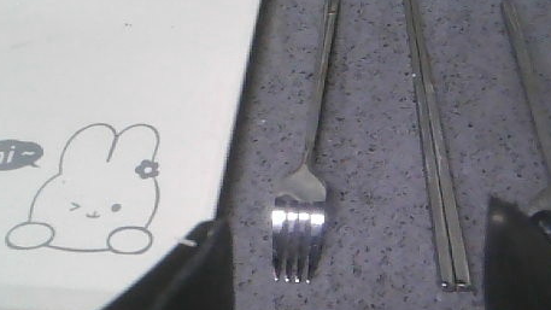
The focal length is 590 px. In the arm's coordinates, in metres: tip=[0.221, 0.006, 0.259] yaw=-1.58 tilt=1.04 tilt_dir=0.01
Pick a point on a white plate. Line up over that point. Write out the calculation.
White plate: at (111, 25)
Spot straight below the gripper: below the picture
Gap right in the picture ≈ -0.156 m
Gap up in the picture ≈ 0.215 m
Picture right, in the arm's axes = (cos(yaw), sin(yaw)) = (cos(-1.58), sin(-1.58)) = (-0.009, -1.000)
Picture up, in the arm's axes = (-sin(yaw), cos(yaw)) = (1.000, -0.009)
Move = gap right × picture right + gap up × picture up = -0.156 × (-0.009, -1.000) + 0.215 × (1.000, -0.009) = (0.216, 0.154) m
New position = tip + move = (0.221, 0.006) + (0.216, 0.154) = (0.437, 0.160) m
Length of the move = √(0.216² + 0.154²) = 0.265 m
Already lined up (within 0.02 m)? 0.265 ≥ 0.02, so no
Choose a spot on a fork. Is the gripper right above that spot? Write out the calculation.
Fork: at (299, 214)
Spot straight below the gripper: below the picture
Gap right in the picture ≈ -0.036 m
Gap up in the picture ≈ 0.089 m
Picture right, in the arm's axes = (cos(yaw), sin(yaw)) = (cos(-1.58), sin(-1.58)) = (-0.009, -1.000)
Picture up, in the arm's axes = (-sin(yaw), cos(yaw)) = (1.000, -0.009)
Move = gap right × picture right + gap up × picture up = -0.036 × (-0.009, -1.000) + 0.089 × (1.000, -0.009) = (0.089, 0.035) m
New position = tip + move = (0.221, 0.006) + (0.089, 0.035) = (0.310, 0.041) m
Length of the move = √(0.089² + 0.035²) = 0.096 m
Lined up (within 0.02 m)? 0.096 ≥ 0.02, so no
